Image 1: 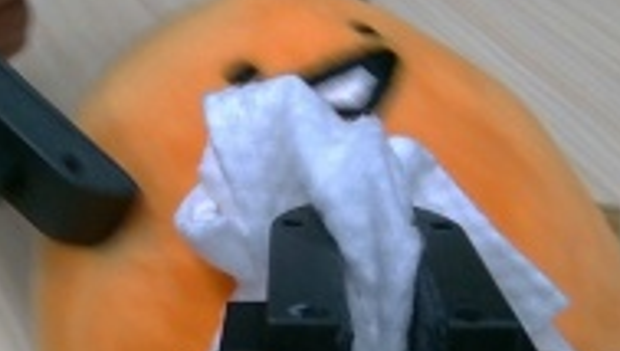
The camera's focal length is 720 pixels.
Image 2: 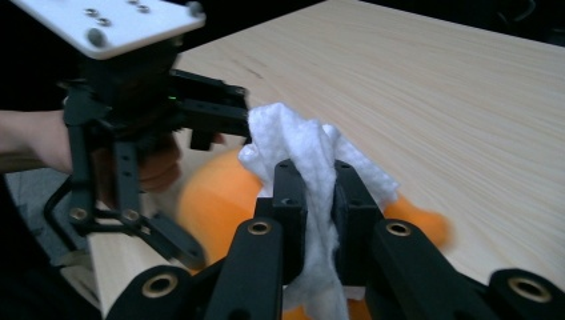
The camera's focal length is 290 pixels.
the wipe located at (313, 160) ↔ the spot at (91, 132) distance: 139mm
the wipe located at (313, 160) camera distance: 94mm
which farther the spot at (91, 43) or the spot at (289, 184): The spot at (91, 43)
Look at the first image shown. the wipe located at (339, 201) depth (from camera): 93mm
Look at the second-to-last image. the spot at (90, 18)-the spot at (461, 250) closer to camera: The spot at (461, 250)
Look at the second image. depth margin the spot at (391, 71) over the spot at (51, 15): 276mm
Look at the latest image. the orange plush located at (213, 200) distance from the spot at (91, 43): 84mm
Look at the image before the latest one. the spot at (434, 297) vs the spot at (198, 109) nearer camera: The spot at (434, 297)
